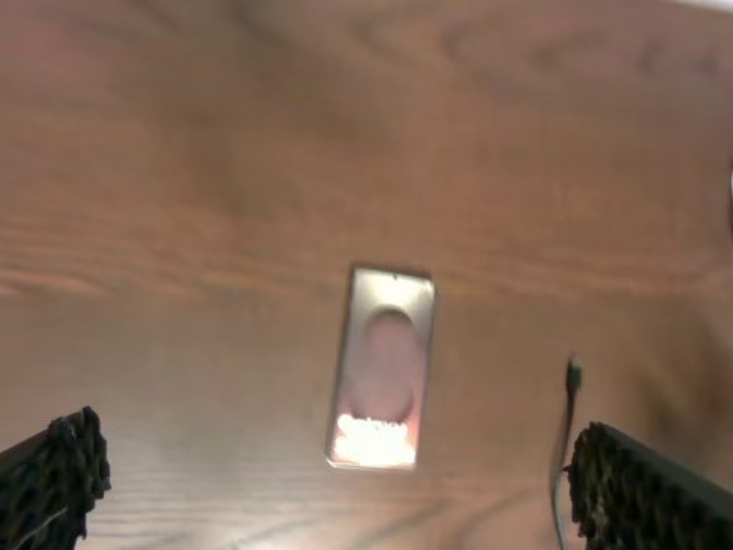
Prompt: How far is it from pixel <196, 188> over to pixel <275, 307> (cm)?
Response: 11.7

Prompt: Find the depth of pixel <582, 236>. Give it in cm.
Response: 51.2

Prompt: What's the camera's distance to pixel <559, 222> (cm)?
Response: 50.5

